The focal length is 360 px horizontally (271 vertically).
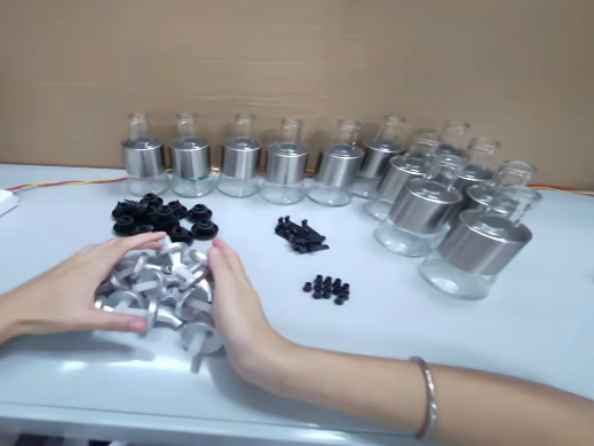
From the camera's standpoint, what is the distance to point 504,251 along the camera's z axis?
376 mm

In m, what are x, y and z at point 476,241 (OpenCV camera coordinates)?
(0.155, 0.016, 0.373)

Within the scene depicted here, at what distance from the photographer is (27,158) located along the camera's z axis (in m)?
0.479

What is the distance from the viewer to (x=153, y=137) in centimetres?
43.3

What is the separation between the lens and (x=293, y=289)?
385mm

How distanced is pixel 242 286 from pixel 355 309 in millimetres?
134

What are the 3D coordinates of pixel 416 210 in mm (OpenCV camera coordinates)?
(123, -22, 421)

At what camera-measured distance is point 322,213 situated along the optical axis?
0.503m

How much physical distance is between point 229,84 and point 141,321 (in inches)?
13.95

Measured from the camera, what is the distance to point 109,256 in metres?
0.305

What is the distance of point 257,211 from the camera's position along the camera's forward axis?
479mm

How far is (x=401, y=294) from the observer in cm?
40.7

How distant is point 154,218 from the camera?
41.3 centimetres

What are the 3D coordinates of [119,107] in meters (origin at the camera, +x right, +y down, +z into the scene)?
(-0.232, -0.197, 0.414)
